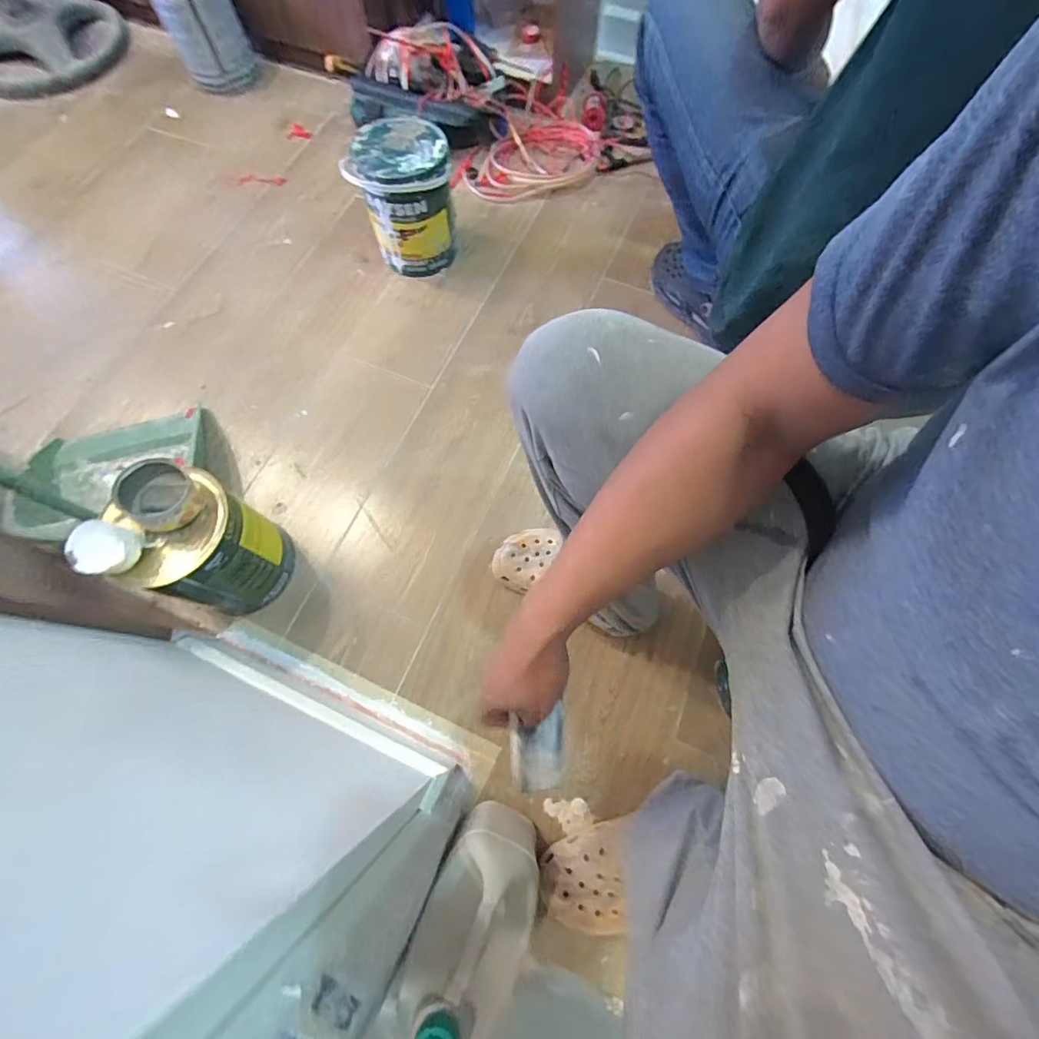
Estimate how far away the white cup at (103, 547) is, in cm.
58.2
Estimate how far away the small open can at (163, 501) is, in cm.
60.6
